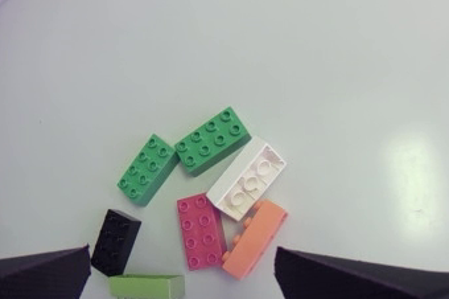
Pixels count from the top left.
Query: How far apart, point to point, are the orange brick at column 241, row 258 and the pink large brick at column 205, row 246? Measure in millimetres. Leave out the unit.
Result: 36
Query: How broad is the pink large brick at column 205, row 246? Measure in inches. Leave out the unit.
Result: 1.3
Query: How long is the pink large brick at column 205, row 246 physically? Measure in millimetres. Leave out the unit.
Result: 60
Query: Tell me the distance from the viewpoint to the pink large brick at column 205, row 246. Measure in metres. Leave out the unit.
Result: 0.243
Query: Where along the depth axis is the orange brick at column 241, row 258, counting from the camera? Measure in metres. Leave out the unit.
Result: 0.218
